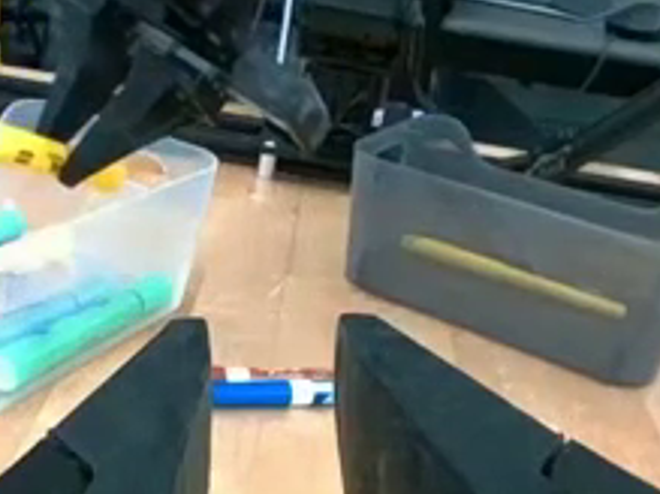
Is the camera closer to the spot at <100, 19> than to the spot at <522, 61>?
yes

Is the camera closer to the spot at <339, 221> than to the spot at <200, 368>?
no

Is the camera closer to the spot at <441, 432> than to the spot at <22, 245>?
yes

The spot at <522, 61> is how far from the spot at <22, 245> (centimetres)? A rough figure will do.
86 centimeters

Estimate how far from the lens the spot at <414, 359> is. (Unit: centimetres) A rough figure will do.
10 centimeters

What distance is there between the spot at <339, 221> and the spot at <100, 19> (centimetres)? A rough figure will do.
28 centimeters

